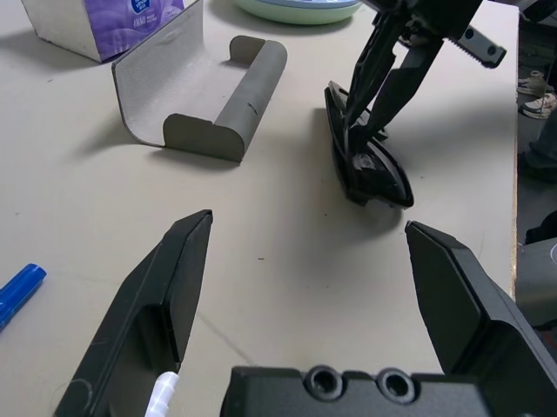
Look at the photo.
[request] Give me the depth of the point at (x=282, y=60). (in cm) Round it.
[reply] 33cm
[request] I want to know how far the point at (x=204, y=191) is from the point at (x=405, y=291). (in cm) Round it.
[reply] 14cm
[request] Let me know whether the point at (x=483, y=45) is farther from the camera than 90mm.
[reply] yes
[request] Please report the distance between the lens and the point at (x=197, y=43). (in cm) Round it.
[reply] 34cm
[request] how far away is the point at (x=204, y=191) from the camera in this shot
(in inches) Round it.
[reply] 9in
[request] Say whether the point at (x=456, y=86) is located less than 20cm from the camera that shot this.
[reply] no
